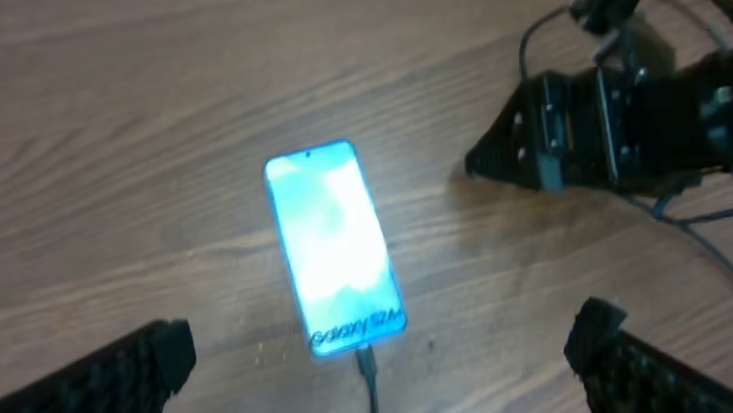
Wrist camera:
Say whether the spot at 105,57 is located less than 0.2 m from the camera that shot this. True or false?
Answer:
false
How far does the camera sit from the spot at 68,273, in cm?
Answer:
28.7 cm
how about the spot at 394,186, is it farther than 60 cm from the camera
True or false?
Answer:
false
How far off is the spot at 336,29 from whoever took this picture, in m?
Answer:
0.352 m
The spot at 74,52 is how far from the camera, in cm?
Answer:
32.6 cm
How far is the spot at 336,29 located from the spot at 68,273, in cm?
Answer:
29.5 cm
